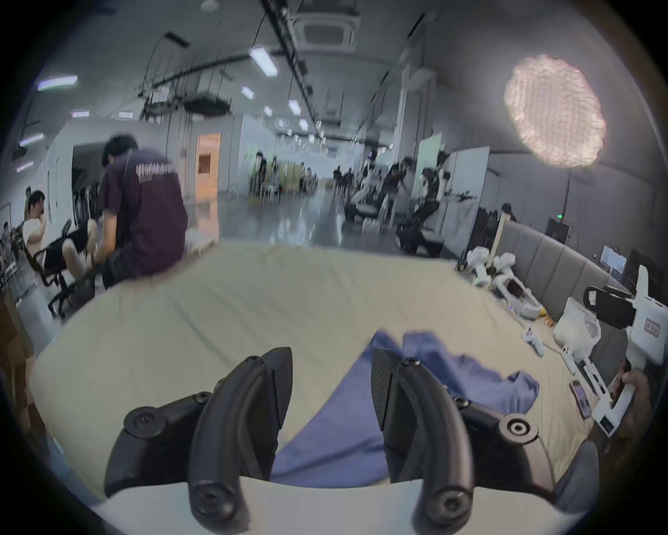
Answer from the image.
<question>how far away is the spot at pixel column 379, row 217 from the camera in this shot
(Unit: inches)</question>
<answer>About 158.1 in.</answer>
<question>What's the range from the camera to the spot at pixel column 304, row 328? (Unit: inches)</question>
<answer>About 18.5 in.</answer>
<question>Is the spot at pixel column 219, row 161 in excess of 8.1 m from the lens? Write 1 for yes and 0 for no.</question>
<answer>0</answer>
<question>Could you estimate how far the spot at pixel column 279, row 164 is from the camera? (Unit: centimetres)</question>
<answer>About 622.2 cm.</answer>
